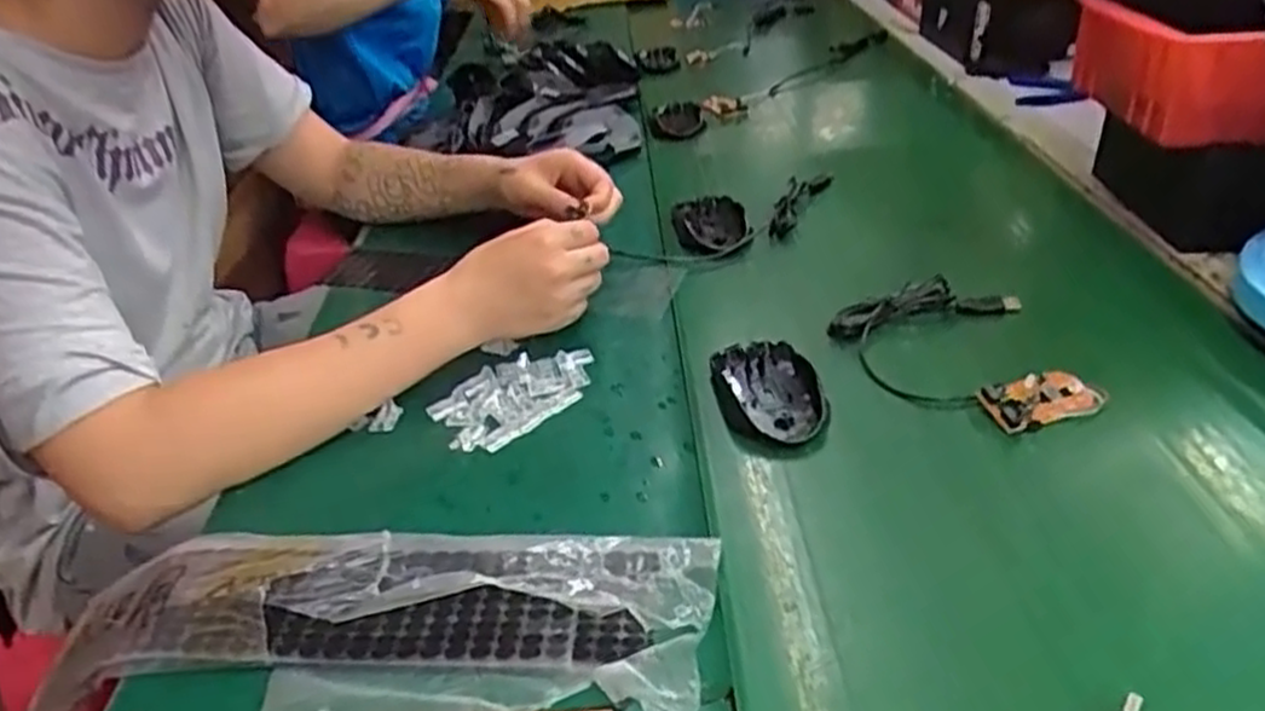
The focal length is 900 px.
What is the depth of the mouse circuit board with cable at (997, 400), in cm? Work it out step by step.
Endpoints: (837, 313), (1107, 402)
True size ≈ 19.8 cm
Apparent size = √((1107 − 837)² + (402 − 313)²) = 284 px
Distance from the camera = focal length × true size ÷ apparent size = 900 × 19.8 ÷ 284 = 62.7 cm
